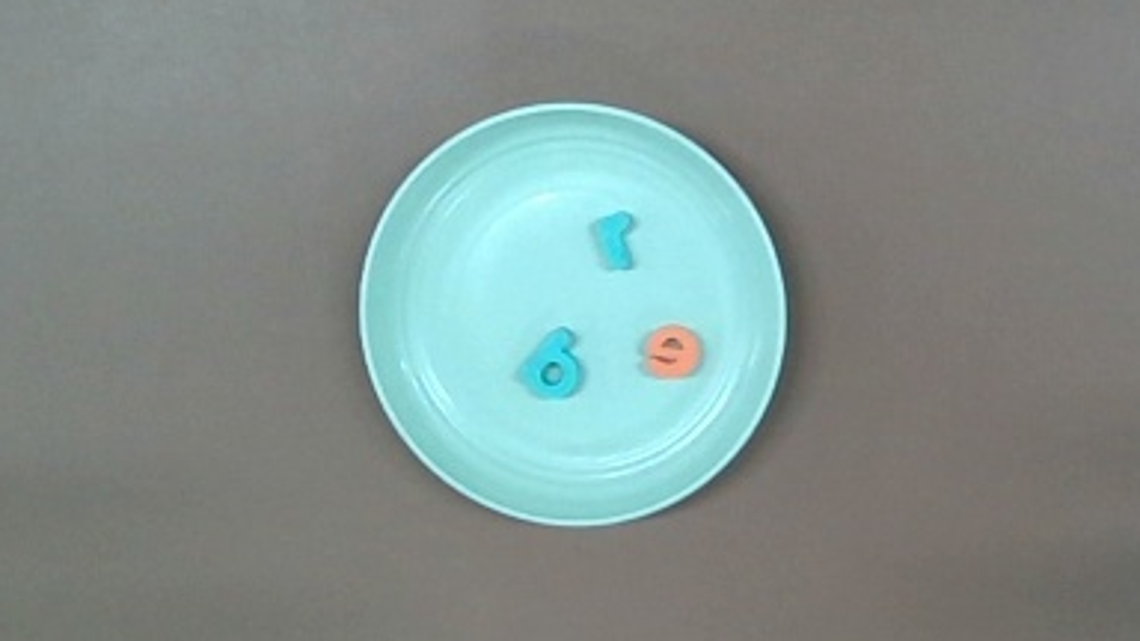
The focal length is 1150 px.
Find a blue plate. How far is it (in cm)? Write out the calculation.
Position in the image: (565, 232)
Opposite edges: (360, 314), (785, 314)
Span in the image = 785 - 360 = 425 px
Real span ≈ 19.8 cm
Depth = focal length * real span / span in the image = 1150 * 19.8 / 425 = 53.6 cm
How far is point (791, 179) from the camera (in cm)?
54.7
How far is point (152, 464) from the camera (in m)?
0.576
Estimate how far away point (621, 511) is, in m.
0.555
